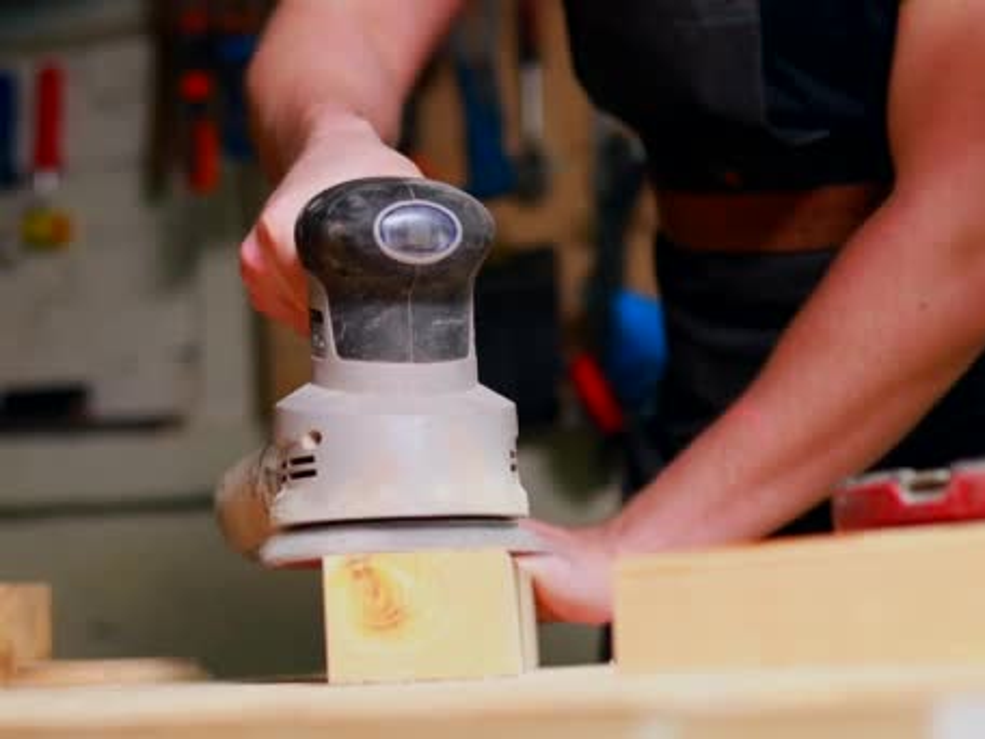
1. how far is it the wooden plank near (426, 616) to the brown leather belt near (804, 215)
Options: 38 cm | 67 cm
67 cm
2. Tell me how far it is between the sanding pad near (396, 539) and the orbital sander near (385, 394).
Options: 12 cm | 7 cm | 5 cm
7 cm
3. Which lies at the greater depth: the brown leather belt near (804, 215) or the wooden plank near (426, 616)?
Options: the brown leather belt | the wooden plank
the brown leather belt
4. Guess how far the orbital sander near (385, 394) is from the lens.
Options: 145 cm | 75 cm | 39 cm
145 cm
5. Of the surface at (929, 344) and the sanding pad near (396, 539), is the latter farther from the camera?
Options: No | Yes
No
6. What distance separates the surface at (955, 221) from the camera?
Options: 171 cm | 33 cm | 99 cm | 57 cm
171 cm
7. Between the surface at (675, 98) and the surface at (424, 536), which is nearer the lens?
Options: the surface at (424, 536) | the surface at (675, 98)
the surface at (424, 536)
